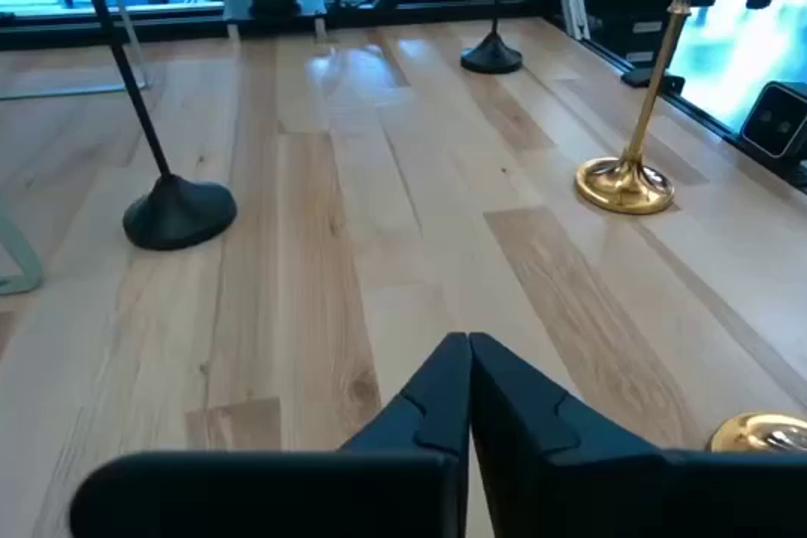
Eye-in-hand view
Would tapping the thin black stem near (118,51) from the left move it closer to the middle of the image? Return JSON.
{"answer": "yes"}
Measured horizontally, which side edge of the photo is a shorter distance from the thin black stem near (118,51): right or left? Return JSON.
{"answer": "left"}
If the left and right halves of the photo were swapped, would the part of the gold holder near (617,181) end up in the right half? Return JSON.
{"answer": "no"}
